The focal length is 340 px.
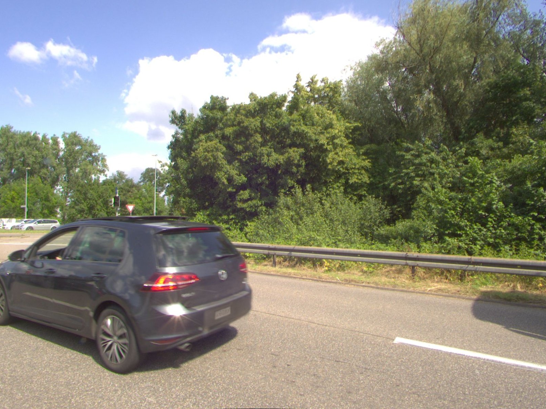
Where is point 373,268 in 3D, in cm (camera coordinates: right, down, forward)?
(290, 177, 985)

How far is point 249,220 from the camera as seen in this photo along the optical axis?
872 inches

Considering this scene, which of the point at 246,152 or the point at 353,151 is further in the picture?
the point at 353,151

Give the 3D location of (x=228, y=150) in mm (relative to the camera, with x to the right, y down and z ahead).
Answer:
(-3015, -3484, 22483)

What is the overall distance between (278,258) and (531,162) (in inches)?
341

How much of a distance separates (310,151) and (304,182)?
4335mm

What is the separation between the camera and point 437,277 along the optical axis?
28.0 ft

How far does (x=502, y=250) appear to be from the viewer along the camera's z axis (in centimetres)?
981

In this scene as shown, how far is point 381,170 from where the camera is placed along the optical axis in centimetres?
2471

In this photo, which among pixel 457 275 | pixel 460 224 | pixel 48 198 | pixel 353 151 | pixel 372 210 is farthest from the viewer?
pixel 48 198

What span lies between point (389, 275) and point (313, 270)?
2.10 m

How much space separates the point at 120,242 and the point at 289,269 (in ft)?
22.7

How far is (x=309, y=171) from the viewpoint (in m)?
24.8

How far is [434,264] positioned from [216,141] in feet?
65.7

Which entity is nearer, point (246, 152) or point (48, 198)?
point (246, 152)

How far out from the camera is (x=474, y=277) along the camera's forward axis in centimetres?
805

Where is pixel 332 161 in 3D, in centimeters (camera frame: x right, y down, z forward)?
(404, -283, 2310)

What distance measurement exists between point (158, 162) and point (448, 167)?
35.4 m

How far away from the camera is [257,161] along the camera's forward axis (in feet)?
76.9

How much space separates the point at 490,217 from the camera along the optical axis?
10.8 meters

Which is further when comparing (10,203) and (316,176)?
(10,203)

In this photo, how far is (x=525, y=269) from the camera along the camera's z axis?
23.3ft

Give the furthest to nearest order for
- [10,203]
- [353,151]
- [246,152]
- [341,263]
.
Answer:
[10,203] > [353,151] > [246,152] > [341,263]
